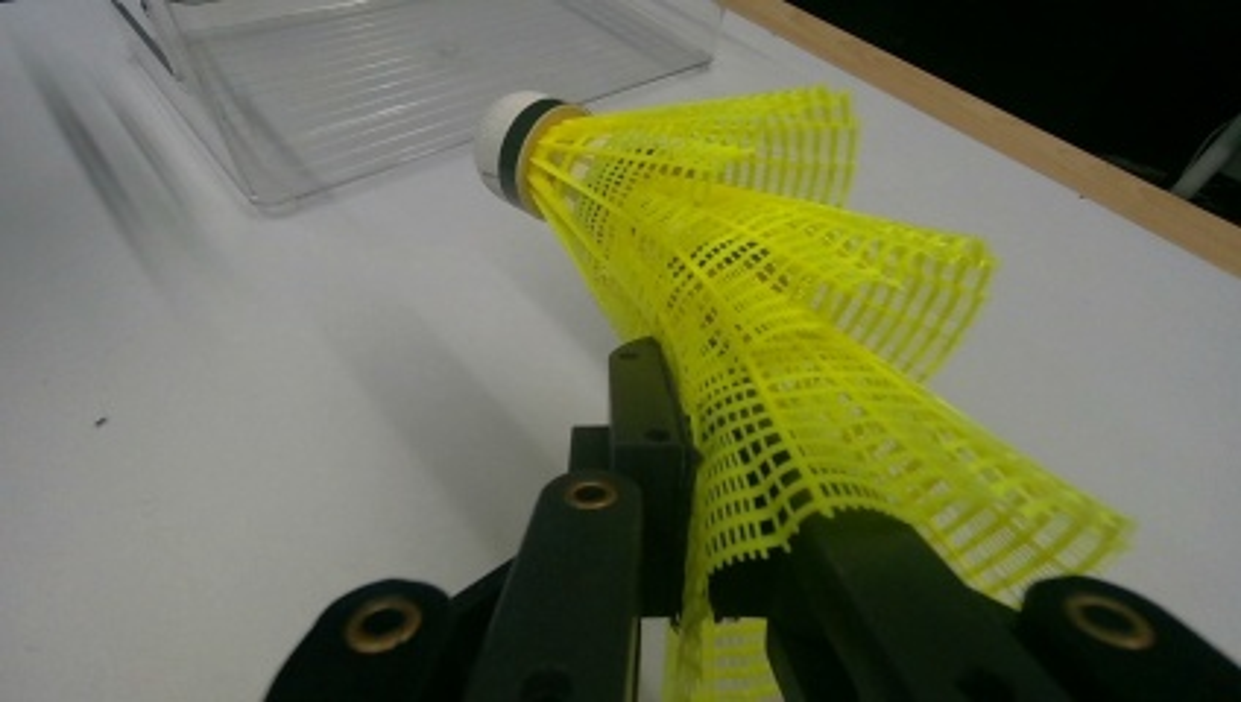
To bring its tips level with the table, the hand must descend 7.0 centimeters.
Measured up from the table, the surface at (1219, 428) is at 0.0 centimeters.
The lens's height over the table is 15.8 centimeters.
